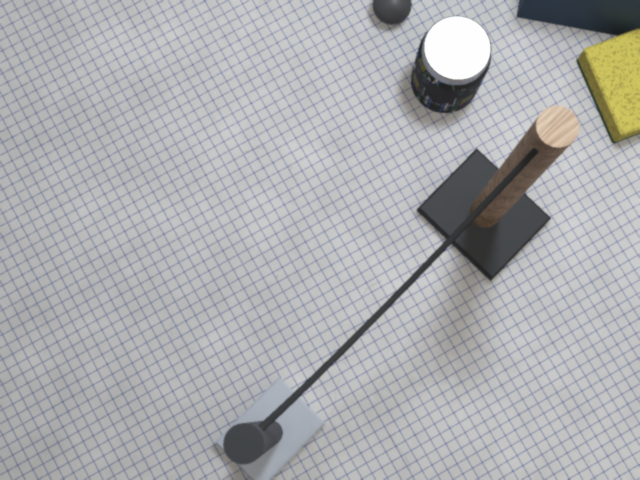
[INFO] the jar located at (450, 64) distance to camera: 972 millimeters.
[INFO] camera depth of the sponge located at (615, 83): 1041 millimeters.
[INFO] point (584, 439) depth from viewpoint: 1018 millimeters.
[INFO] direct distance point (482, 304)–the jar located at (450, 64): 238 millimeters.
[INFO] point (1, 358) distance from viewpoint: 1027 millimeters.
